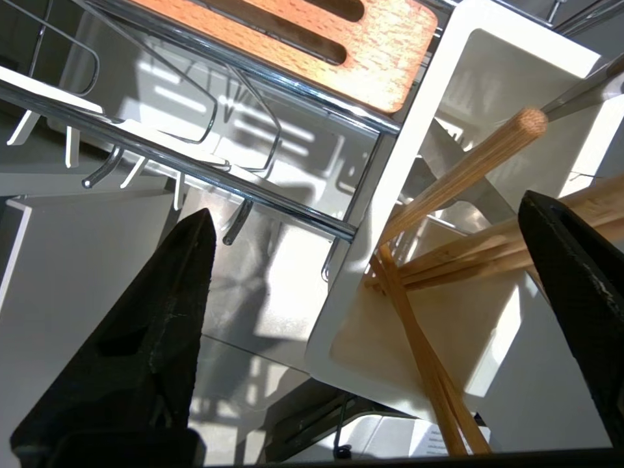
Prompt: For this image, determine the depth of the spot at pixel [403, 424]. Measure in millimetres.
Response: Estimated at 525 mm.

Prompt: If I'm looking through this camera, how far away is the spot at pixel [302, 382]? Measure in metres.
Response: Roughly 0.766 m.

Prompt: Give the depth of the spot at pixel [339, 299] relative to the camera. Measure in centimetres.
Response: 18.6 cm.

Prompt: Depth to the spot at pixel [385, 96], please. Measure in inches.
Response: Somewhere near 6.3 in.

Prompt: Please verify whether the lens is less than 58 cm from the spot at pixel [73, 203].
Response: Yes

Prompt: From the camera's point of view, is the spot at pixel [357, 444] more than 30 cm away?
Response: Yes

